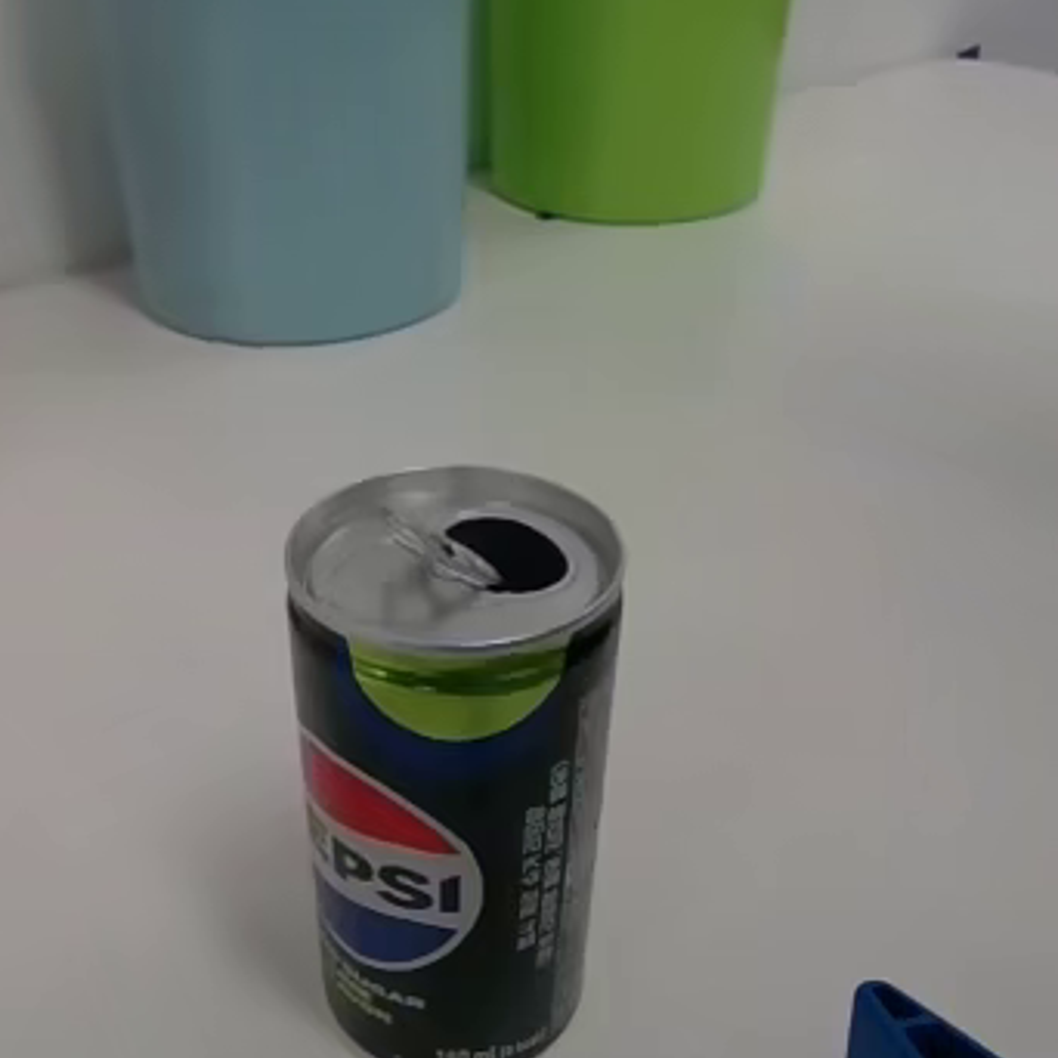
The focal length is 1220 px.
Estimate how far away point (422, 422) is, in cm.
45.8
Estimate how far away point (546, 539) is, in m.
0.192
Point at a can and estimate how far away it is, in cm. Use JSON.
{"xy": [456, 675], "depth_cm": 17.0}
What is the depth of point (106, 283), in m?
0.588
